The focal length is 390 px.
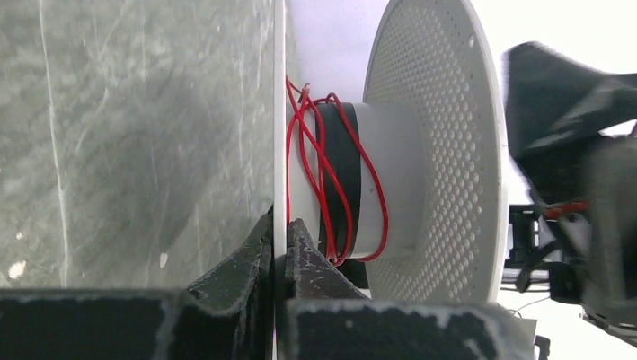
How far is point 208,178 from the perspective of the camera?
335 mm

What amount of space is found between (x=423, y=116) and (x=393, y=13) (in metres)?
0.07

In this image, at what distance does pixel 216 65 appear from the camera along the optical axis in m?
0.35

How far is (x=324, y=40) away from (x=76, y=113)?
20.10 inches

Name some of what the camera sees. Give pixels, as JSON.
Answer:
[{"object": "red cable", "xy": [317, 171]}]

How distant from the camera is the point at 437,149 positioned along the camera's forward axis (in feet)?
0.53

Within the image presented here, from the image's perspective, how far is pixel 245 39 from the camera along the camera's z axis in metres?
0.42

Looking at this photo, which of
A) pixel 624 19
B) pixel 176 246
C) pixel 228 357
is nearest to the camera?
pixel 228 357

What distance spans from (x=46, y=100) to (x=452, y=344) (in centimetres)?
21.7

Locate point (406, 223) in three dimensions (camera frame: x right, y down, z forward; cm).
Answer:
(3.9, 2.0, 17.6)

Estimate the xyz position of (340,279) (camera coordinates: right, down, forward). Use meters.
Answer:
(0.005, 0.022, 0.087)

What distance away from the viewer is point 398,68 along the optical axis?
0.20 metres

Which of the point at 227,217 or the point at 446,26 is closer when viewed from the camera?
the point at 446,26

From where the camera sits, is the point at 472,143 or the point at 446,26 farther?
the point at 446,26

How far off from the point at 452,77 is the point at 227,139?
0.854 feet

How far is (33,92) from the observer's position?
0.18m

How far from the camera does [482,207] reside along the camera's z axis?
12.9 cm

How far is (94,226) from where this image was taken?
21.2 centimetres
